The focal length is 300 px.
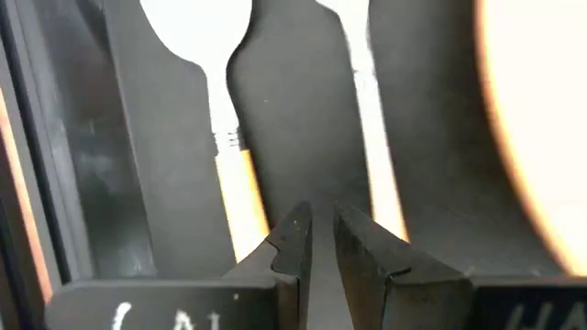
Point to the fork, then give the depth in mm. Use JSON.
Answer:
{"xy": [357, 74], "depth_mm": 111}

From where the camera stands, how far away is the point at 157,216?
14.0 cm

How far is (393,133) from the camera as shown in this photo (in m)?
0.116

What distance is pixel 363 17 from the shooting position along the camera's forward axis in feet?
0.353

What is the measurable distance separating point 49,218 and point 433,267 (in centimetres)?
16.4

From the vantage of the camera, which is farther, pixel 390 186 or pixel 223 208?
pixel 223 208

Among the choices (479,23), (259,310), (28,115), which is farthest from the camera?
(28,115)

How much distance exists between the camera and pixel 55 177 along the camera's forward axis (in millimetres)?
134

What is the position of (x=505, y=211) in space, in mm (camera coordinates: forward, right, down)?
(112, 80, 16)

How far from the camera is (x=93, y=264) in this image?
0.137 metres

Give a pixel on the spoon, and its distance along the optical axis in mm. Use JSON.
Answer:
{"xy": [198, 33], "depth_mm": 121}

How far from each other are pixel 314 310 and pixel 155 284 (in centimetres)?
11.5

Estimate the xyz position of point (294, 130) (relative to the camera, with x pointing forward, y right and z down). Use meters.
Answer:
(0.124, -0.001, -0.016)

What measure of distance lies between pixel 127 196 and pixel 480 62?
0.512 feet

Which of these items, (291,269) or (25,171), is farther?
(25,171)

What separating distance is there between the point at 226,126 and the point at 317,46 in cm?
4.9

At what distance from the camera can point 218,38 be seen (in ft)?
0.394

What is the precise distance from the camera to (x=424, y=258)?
0.064 metres

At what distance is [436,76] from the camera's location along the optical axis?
0.110 metres
